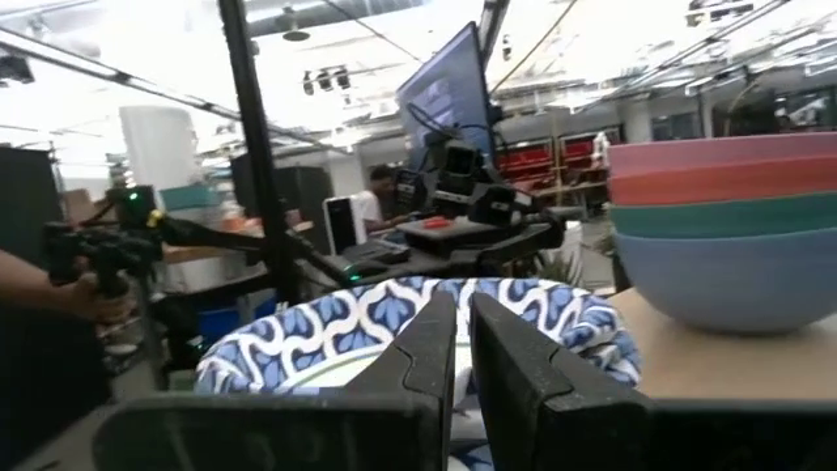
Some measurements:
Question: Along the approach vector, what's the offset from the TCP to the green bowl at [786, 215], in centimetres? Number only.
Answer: 11.8

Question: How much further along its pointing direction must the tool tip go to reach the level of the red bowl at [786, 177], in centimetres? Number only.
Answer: 12.3

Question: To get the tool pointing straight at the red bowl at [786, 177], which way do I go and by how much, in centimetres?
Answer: right by 18.2 and up by 0.8

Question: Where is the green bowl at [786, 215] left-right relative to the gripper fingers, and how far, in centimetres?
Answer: right by 18.4

